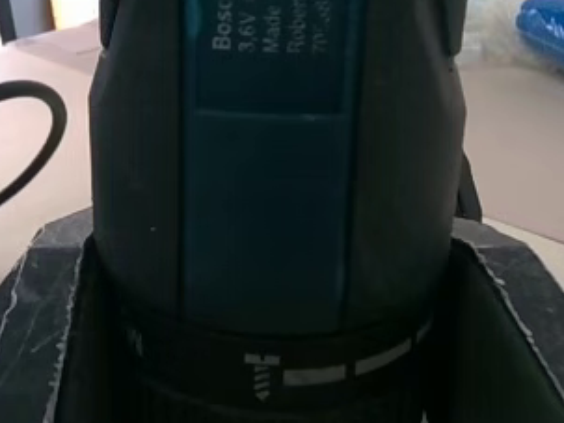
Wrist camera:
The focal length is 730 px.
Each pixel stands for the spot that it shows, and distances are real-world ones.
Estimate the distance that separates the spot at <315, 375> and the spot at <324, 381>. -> 0.1 cm
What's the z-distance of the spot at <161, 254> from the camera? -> 6.9 cm
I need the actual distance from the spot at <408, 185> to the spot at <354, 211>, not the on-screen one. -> 0.6 cm
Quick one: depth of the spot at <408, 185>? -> 6.8 cm
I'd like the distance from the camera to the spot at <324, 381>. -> 7.2 cm
